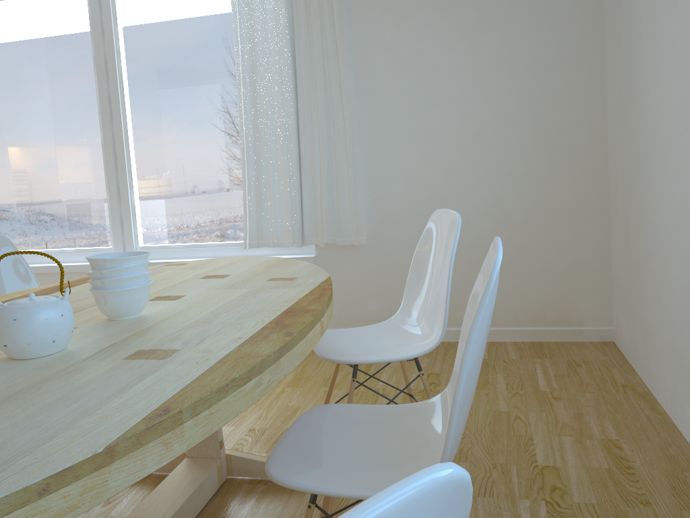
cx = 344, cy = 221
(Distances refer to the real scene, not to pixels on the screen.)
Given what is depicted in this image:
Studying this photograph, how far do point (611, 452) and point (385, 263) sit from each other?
1.74 meters

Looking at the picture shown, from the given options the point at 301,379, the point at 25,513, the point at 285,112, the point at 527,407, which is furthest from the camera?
the point at 285,112

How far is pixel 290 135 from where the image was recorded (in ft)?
11.6

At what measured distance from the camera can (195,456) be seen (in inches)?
81.9

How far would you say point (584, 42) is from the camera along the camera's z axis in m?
3.24

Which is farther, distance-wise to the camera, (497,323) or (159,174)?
(159,174)

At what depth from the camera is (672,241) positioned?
7.31 feet

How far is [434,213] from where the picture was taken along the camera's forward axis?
2146 mm

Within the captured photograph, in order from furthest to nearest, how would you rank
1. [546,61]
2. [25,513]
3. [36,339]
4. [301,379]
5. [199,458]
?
[546,61], [301,379], [199,458], [36,339], [25,513]

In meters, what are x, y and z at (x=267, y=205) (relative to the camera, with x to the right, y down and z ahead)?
(-0.47, -0.10, 3.62)

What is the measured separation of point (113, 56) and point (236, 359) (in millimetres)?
3413

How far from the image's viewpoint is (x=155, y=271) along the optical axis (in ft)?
7.33

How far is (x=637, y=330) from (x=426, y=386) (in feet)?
4.67

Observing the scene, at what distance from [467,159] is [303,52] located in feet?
3.77

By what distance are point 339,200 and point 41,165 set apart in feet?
7.22

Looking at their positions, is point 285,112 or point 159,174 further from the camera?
point 159,174

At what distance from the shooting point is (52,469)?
2.32 ft

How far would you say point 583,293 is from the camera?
3.37 meters

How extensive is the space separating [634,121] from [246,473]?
220 centimetres

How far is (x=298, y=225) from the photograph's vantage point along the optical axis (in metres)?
3.56

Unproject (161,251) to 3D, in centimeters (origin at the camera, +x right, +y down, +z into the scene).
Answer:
(-123, 20, 399)

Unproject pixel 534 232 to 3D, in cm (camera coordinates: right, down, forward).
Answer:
(108, 6, 340)

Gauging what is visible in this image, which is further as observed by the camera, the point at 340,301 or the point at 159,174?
the point at 159,174
